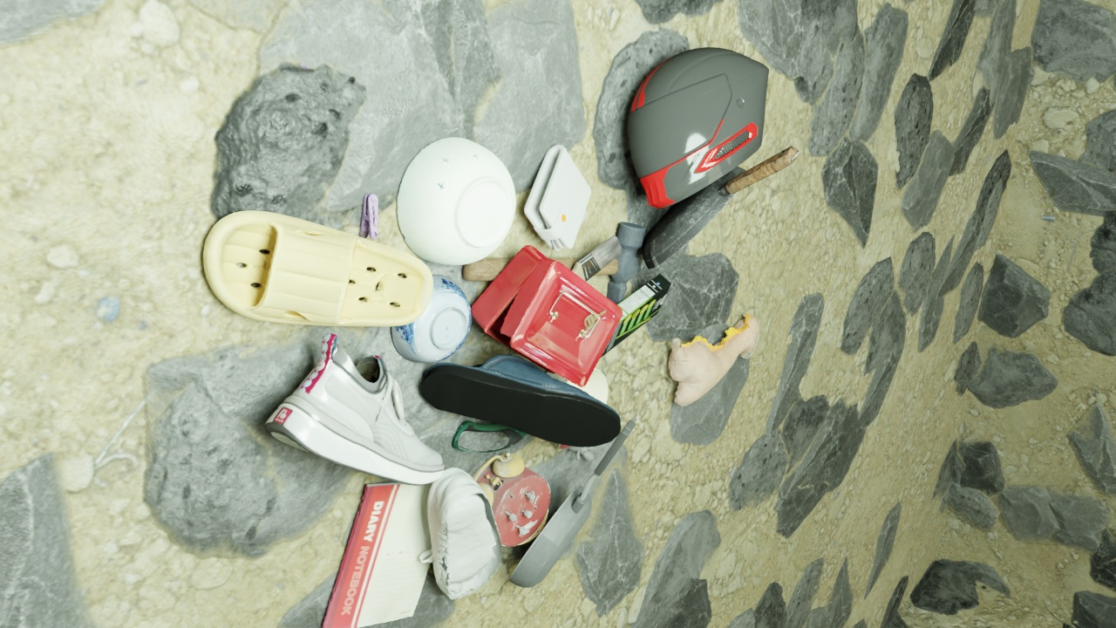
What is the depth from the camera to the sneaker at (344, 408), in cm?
93.2
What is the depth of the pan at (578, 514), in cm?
116.7
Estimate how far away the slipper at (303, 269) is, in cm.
84.0
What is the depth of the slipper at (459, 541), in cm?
108.2
